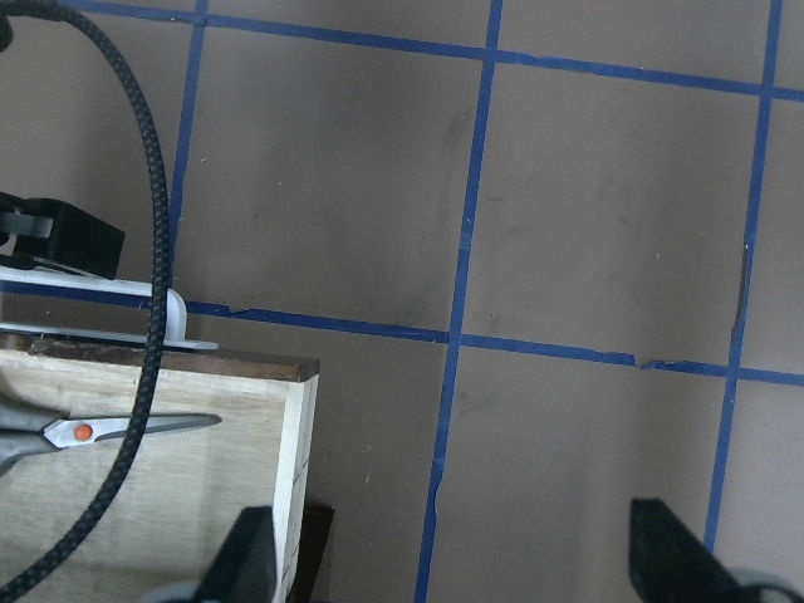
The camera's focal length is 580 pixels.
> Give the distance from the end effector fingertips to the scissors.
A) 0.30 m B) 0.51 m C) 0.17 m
A) 0.30 m
